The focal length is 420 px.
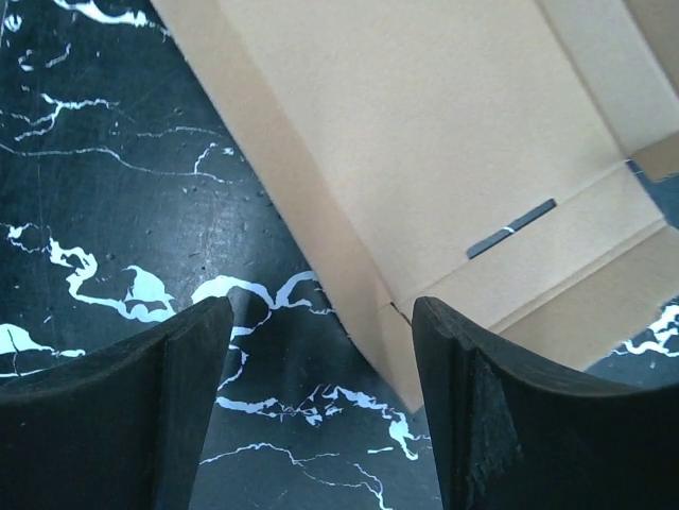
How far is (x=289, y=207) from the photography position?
18.5 cm

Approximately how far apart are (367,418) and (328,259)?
0.240 ft

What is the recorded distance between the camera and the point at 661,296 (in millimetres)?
188

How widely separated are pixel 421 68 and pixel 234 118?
8.8 centimetres

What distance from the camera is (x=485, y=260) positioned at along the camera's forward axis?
0.629 feet

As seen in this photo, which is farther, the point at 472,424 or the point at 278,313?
the point at 278,313

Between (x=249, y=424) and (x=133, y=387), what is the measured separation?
11.1 cm

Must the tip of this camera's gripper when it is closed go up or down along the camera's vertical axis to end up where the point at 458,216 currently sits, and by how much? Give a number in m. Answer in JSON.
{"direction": "up", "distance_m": 0.036}

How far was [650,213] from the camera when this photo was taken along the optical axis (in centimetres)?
19.8

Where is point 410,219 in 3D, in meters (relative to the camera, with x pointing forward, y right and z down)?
(0.189, 0.032, -0.018)

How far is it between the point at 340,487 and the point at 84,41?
0.226 m

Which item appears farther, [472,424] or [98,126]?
[98,126]

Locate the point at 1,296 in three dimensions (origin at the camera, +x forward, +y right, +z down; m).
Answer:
(0.176, -0.145, 0.016)

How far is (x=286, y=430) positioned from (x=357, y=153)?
12.7cm

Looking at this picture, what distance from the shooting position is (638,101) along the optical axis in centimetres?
19.8

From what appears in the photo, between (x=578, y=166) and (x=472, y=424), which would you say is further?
(x=578, y=166)

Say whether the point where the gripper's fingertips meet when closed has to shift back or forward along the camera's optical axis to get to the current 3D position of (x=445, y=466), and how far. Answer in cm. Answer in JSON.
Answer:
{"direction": "back", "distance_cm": 3.4}

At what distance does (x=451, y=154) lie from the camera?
0.191m

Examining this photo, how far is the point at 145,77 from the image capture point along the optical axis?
18.2 centimetres

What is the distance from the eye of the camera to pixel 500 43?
0.193 m

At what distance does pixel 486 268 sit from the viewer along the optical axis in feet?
0.629

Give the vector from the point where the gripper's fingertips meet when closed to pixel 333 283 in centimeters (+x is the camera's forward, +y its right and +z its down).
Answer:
(3.5, 0.5, -0.6)

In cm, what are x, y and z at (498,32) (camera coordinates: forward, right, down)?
(19.3, 7.4, -10.6)

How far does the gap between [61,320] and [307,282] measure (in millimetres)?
107

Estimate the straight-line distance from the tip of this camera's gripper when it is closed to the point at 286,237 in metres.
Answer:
0.047
